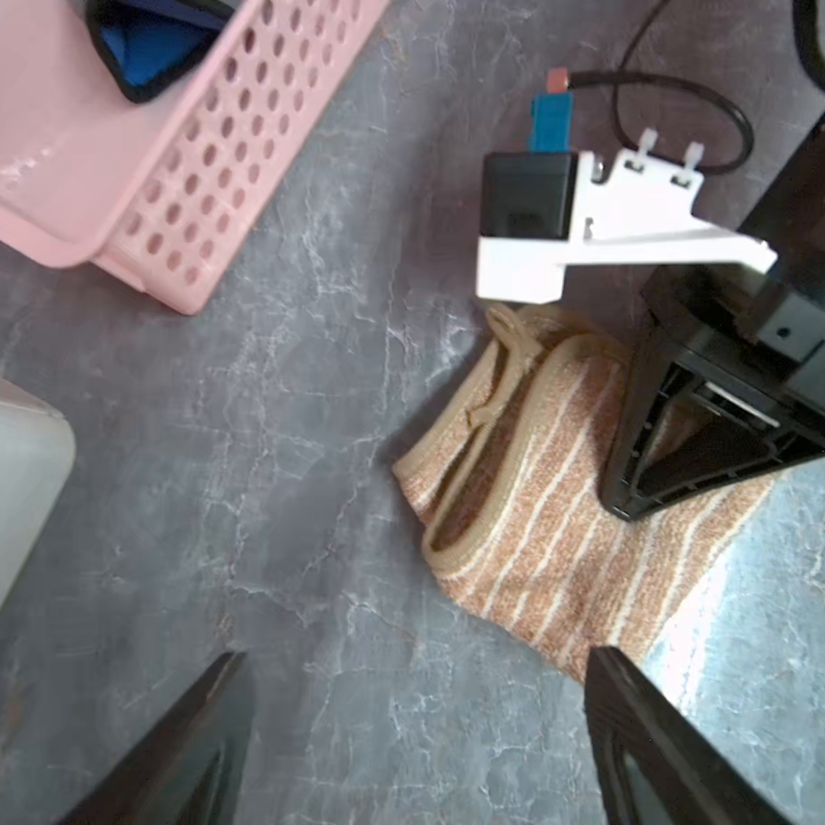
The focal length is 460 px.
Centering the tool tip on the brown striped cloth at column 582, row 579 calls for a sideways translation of 7.0 centimeters right.
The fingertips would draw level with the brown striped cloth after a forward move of 8.4 centimeters.
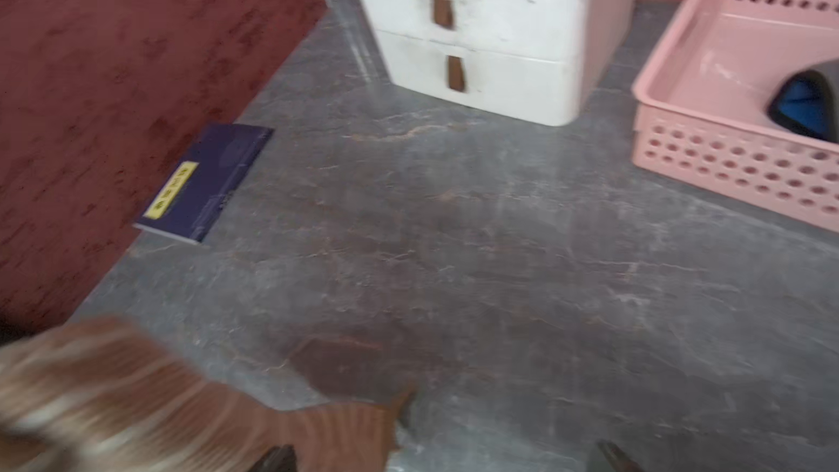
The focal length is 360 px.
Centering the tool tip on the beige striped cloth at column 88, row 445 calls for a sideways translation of 10.1 centimeters left.
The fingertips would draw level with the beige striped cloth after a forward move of 0.8 centimeters.
